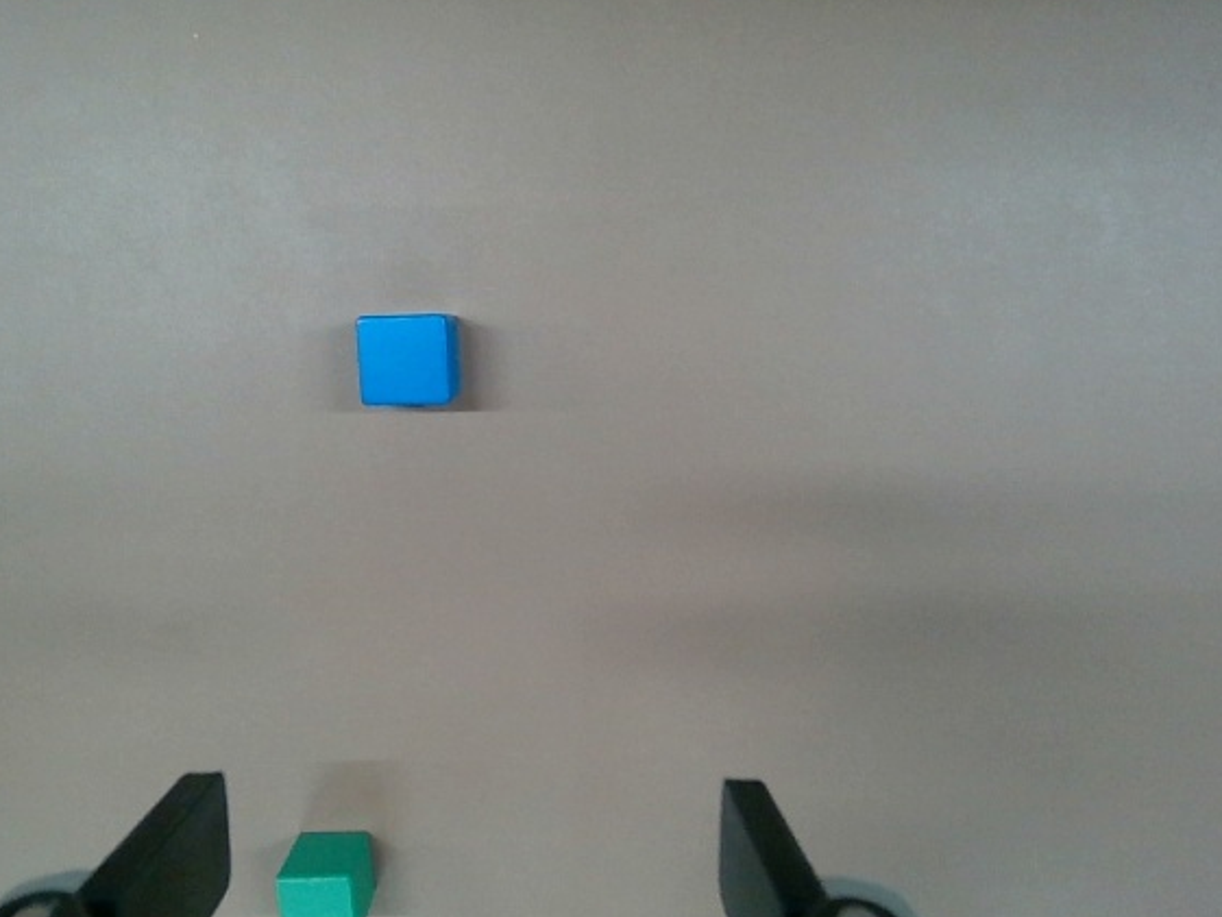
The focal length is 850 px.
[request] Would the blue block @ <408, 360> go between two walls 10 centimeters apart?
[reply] yep
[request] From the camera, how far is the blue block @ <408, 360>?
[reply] The camera is 46.4 centimeters from the blue block @ <408, 360>.
